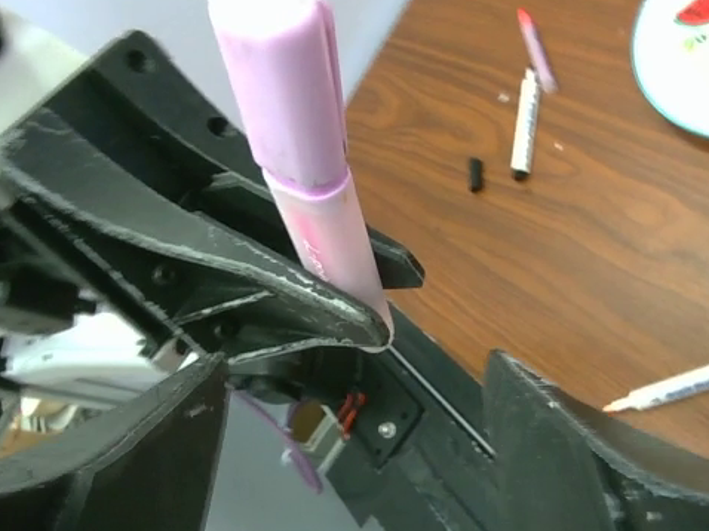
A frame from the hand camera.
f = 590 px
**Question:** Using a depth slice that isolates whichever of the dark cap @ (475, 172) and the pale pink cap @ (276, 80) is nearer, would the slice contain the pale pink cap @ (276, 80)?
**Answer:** Yes.

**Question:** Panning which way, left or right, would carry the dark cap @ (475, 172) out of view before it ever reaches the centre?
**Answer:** Left.

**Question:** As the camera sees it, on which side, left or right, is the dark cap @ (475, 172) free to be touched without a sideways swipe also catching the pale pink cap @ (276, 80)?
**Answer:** Right.

